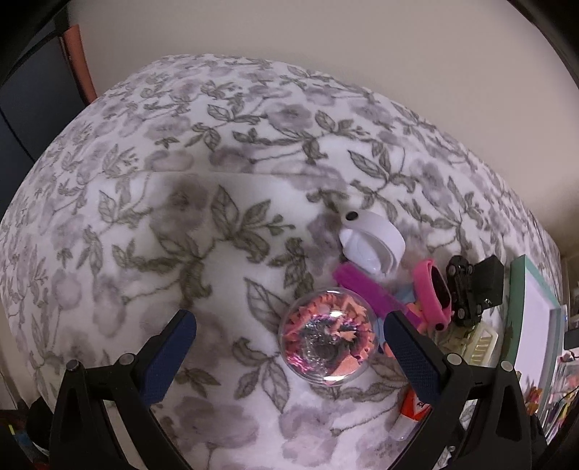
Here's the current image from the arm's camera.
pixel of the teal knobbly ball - Not found.
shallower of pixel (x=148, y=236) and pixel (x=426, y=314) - Pixel (x=426, y=314).
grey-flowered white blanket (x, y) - (x=181, y=217)
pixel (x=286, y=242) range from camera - 19 cm.
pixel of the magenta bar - (x=362, y=289)
